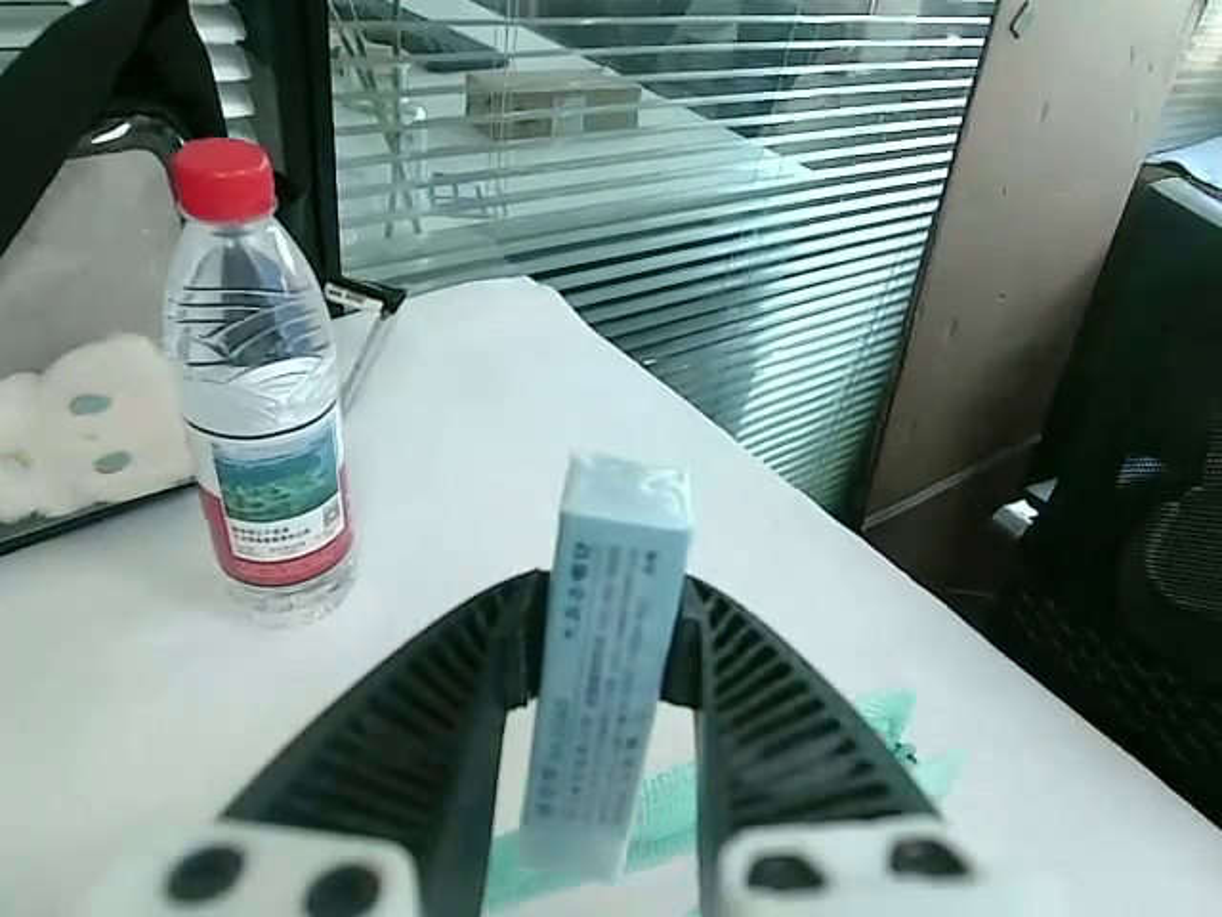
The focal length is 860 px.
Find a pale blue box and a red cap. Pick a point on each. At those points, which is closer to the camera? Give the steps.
Pale blue box: at (615, 553), depth ≈ 12.3 cm
Red cap: at (226, 184), depth ≈ 29.1 cm
Compare the depths: 12.3 < 29.1
Answer: pale blue box
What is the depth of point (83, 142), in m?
0.379
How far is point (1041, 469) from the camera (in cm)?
144.7
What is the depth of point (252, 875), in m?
0.073
